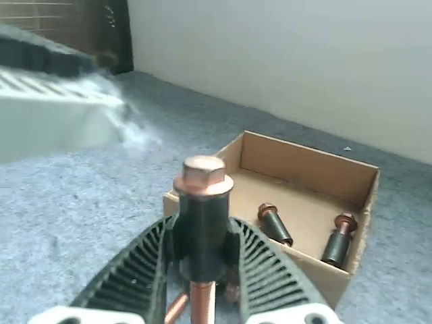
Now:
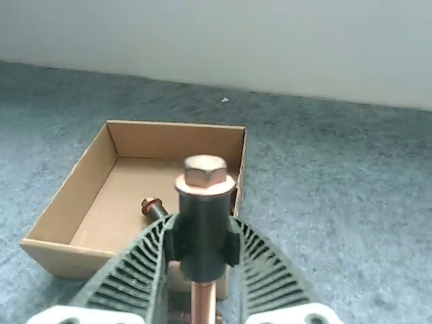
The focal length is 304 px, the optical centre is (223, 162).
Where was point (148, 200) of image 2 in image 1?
[266, 205]
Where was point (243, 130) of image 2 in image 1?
[375, 170]
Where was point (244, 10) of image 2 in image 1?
[393, 70]
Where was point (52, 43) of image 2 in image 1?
[204, 72]
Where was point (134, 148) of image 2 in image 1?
[258, 161]
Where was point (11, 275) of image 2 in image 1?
[134, 228]
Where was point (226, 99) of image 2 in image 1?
[349, 148]
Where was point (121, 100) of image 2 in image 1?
[248, 126]
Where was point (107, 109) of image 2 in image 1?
[236, 130]
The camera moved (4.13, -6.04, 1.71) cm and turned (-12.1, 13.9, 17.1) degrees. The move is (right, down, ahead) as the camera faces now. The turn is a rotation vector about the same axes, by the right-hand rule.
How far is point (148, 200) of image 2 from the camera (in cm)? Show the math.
Same point in image 1: (266, 205)
Lens distortion: small
Without the rotation = (266, 205) rotated by (12.1, -13.9, -17.1) degrees = (194, 138)
Shift in y = 138 - 200 = -62 px
Pixels from centre = 138 - 162 = -24 px
Depth = (focal length × move down - pixels from centre × move ahead) / shift = (304 × (-6.04) - (-24) × 1.71) / (-62) = (-1836.16 - (-41.04)) / (-62) = -1795.12 / (-62) = 29.0 cm
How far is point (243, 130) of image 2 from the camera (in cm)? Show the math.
Same point in image 1: (375, 170)
Lens distortion: small
Without the rotation = (375, 170) rotated by (12.1, -13.9, -17.1) degrees = (282, 75)
Shift in y = 75 - 130 = -55 px
Pixels from centre = 75 - 162 = -87 px
Depth = (focal length × move down - pixels from centre × move ahead) / shift = (304 × (-6.04) - (-87) × 1.71) / (-55) = (-1836.16 - (-148.77)) / (-55) = -1687.39 / (-55) = 30.7 cm
